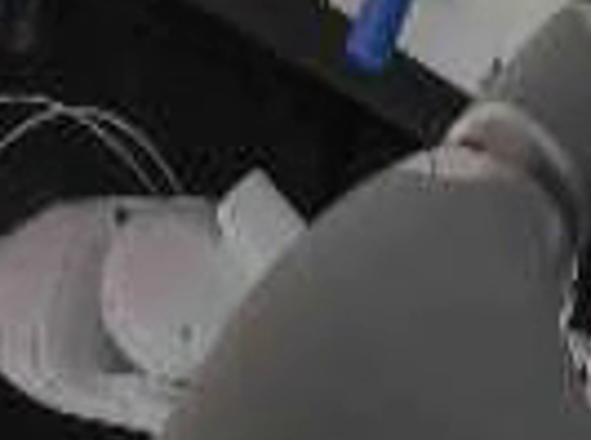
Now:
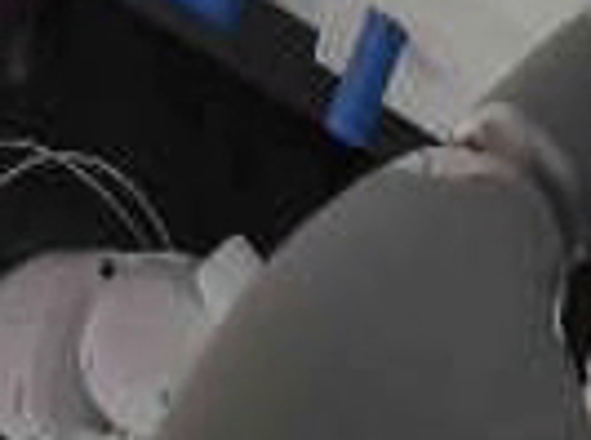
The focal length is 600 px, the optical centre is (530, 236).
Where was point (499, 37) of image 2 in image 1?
out of view
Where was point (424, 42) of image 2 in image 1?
out of view
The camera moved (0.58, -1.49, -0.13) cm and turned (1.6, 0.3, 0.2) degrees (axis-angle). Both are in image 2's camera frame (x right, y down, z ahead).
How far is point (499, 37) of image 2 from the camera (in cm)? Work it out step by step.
Same point in image 1: out of view, so can't triangulate
Estimated depth ≈ 18.8 cm
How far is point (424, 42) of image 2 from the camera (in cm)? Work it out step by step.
Same point in image 1: out of view, so can't triangulate
Estimated depth ≈ 20.6 cm
